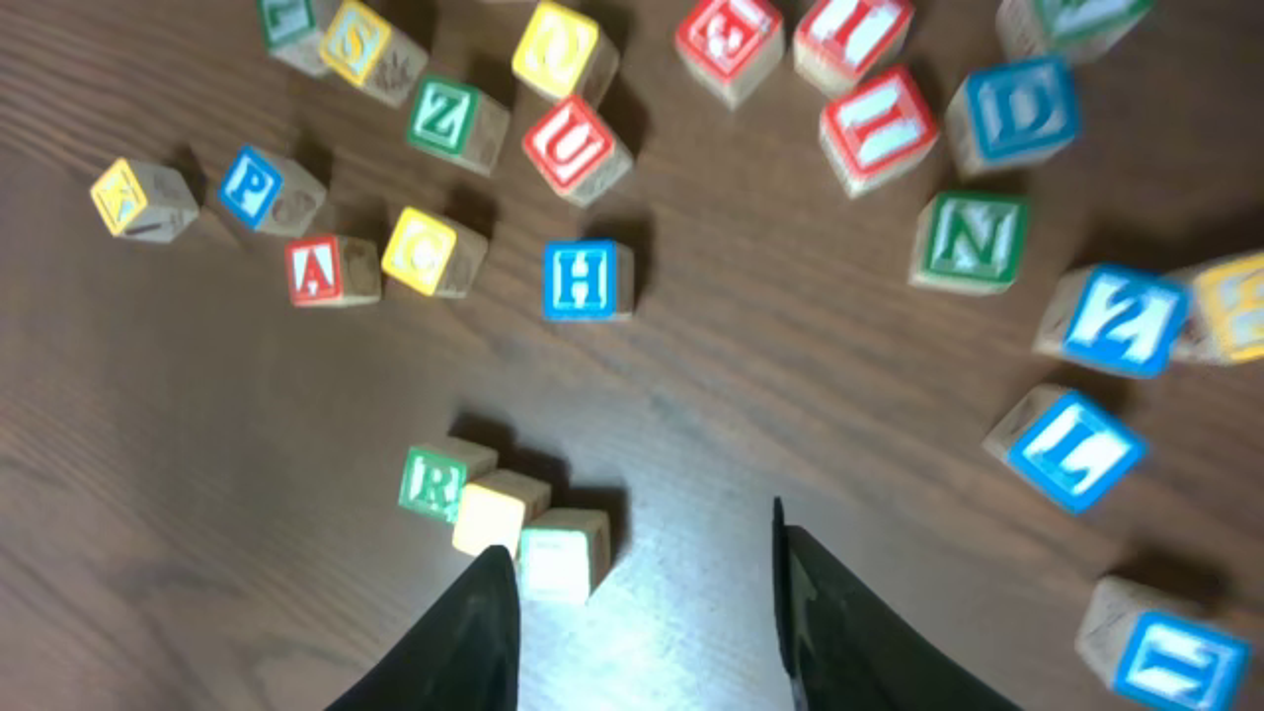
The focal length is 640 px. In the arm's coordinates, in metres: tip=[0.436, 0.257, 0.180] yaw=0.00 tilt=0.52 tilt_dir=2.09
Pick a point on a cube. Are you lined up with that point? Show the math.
Cube: at (143, 198)
Where the gripper would land: (745, 440)
Offset right in the picture: about -0.300 m
Offset up in the picture: about 0.114 m
Picture right, in the arm's axes = (cos(yaw), sin(yaw)) = (cos(0.00), sin(0.00)) = (1.000, 0.000)
Picture up, in the arm's axes = (-sin(yaw), cos(yaw)) = (0.000, 1.000)
Move = offset right * picture right + offset up * picture up = -0.300 * (1.000, 0.000) + 0.114 * (0.000, 1.000) = (-0.300, 0.114) m
New position = tip + move = (0.436, 0.257) + (-0.300, 0.114) = (0.136, 0.371) m
Distance to move = sqrt((-0.300)^2 + 0.114^2) = 0.321 m
Lined up (within 0.02 m)? 0.321 >= 0.02, so no
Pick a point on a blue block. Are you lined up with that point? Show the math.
Blue block: at (1077, 451)
Where the gripper would land: (745, 440)
Offset right in the picture: about 0.113 m
Offset up in the picture: about 0.005 m
Picture right, in the arm's axes = (cos(yaw), sin(yaw)) = (cos(0.00), sin(0.00)) = (1.000, 0.000)
Picture up, in the arm's axes = (-sin(yaw), cos(yaw)) = (0.000, 1.000)
Move = offset right * picture right + offset up * picture up = 0.113 * (1.000, 0.000) + 0.005 * (0.000, 1.000) = (0.113, 0.005) m
New position = tip + move = (0.436, 0.257) + (0.113, 0.005) = (0.549, 0.262) m
Distance to move = sqrt(0.113^2 + 0.005^2) = 0.113 m
Lined up (within 0.02 m)? 0.113 >= 0.02, so no
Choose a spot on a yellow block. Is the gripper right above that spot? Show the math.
Yellow block: at (559, 38)
Where the gripper would land: (745, 440)
Offset right in the picture: about -0.071 m
Offset up in the picture: about 0.164 m
Picture right, in the arm's axes = (cos(yaw), sin(yaw)) = (cos(0.00), sin(0.00)) = (1.000, 0.000)
Picture up, in the arm's axes = (-sin(yaw), cos(yaw)) = (0.000, 1.000)
Move = offset right * picture right + offset up * picture up = -0.071 * (1.000, 0.000) + 0.164 * (0.000, 1.000) = (-0.071, 0.164) m
New position = tip + move = (0.436, 0.257) + (-0.071, 0.164) = (0.365, 0.421) m
Distance to move = sqrt((-0.071)^2 + 0.164^2) = 0.179 m
Lined up (within 0.02 m)? 0.179 >= 0.02, so no
